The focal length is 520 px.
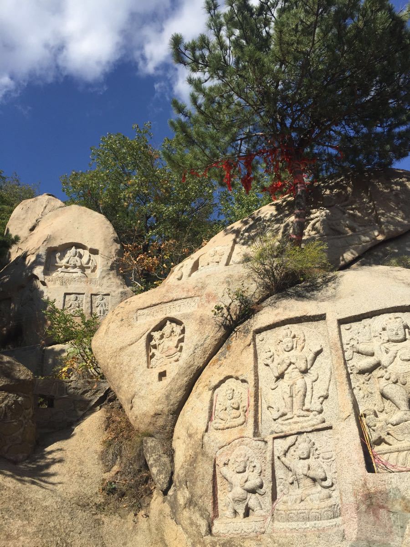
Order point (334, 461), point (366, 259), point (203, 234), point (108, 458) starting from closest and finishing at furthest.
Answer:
point (334, 461) < point (108, 458) < point (366, 259) < point (203, 234)

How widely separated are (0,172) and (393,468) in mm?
14310

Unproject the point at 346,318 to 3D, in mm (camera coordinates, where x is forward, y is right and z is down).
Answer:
(7305, 1997, 640)

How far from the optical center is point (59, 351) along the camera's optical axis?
38.1 feet

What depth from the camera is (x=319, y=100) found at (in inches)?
380

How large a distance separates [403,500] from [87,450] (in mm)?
4802

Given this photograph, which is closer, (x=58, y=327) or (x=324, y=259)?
(x=324, y=259)

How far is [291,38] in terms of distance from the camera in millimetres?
8891

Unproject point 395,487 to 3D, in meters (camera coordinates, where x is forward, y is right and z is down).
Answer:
(5.75, 2.11, 2.38)

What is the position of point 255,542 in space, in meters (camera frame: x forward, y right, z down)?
(6.00, 0.58, 3.11)

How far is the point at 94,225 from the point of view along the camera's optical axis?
14.2 metres

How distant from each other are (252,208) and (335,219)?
742cm

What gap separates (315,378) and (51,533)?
12.8ft

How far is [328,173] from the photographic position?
11102 millimetres

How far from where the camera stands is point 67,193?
18578 millimetres

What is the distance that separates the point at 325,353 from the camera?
718cm

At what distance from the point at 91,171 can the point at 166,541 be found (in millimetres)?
13988

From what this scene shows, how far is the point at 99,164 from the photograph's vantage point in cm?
1839

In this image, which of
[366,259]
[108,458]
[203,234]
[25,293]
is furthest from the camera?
[203,234]

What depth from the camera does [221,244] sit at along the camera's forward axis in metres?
10.8

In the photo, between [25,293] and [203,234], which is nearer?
[25,293]

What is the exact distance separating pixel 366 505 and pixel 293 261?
3.77 m

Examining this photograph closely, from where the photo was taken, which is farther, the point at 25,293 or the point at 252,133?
the point at 25,293
